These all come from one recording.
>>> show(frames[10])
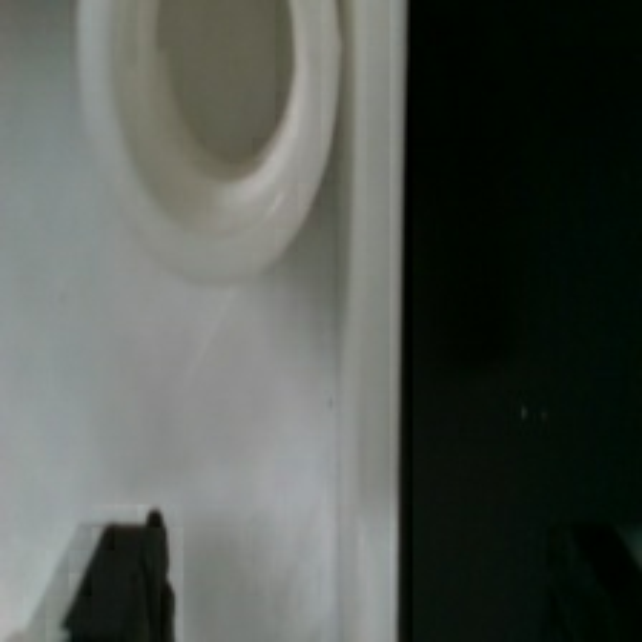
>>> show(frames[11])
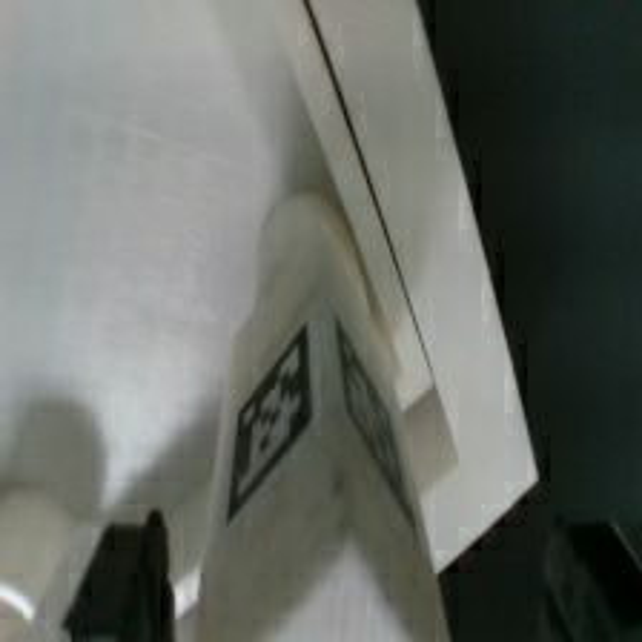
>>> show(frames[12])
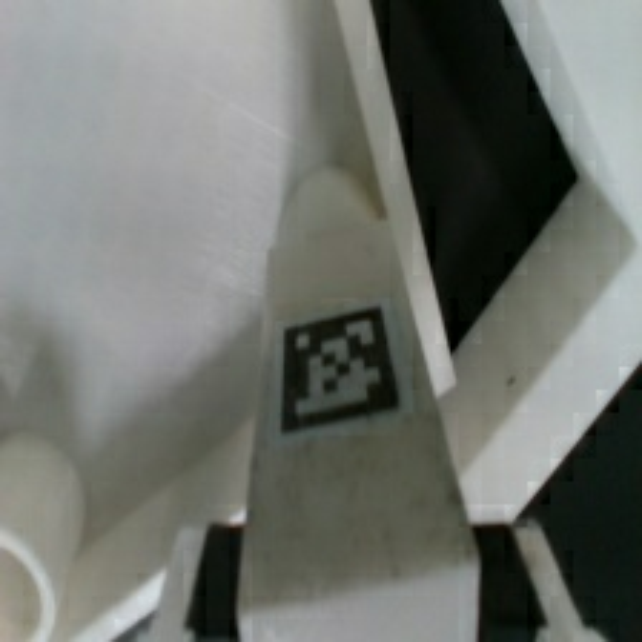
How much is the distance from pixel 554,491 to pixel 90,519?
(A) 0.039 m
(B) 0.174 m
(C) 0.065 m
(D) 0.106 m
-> (B) 0.174 m
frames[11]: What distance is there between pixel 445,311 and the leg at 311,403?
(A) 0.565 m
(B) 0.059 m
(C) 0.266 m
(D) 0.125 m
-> (B) 0.059 m
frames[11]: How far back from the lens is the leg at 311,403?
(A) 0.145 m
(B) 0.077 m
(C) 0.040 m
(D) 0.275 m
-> (B) 0.077 m
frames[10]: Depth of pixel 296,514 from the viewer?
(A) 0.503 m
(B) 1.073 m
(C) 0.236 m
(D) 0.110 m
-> (D) 0.110 m
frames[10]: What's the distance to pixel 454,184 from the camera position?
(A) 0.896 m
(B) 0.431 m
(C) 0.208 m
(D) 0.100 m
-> (D) 0.100 m
